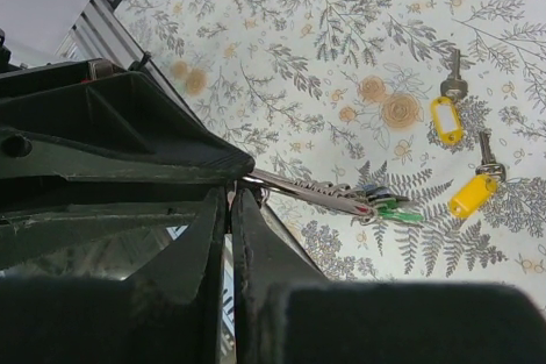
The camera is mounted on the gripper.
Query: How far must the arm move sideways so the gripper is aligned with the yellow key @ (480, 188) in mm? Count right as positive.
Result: 231
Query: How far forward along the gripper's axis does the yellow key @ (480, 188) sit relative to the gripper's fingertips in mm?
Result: 153
